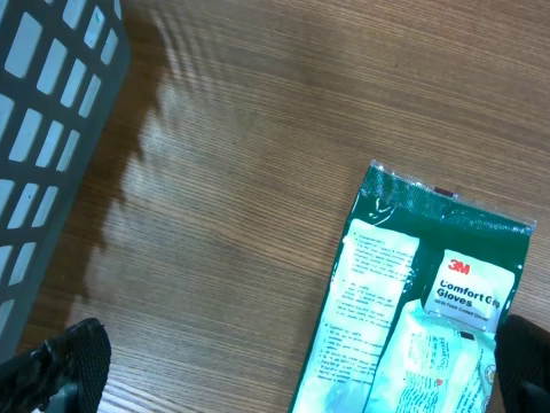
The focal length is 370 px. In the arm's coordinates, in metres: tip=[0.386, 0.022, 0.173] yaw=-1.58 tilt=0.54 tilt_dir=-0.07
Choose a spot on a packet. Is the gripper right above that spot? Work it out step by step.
Packet: pixel (429, 265)
Going straight down, the gripper lands at: (292, 273)
Offset right in the picture ≈ 0.099 m
Offset up in the picture ≈ 0.007 m
Picture right, in the arm's axes = (cos(yaw), sin(yaw)) = (cos(-1.58), sin(-1.58)) = (-0.009, -1.000)
Picture up, in the arm's axes = (-sin(yaw), cos(yaw)) = (1.000, -0.009)
Move = offset right * picture right + offset up * picture up = 0.099 * (-0.009, -1.000) + 0.007 * (1.000, -0.009) = (0.006, -0.099) m
Target = tip + move = (0.386, 0.022) + (0.006, -0.099) = (0.392, -0.077) m
Distance to move = sqrt(0.006^2 + (-0.099)^2) = 0.099 m
Lined up (within 0.02 m)? 0.099 >= 0.02, so no
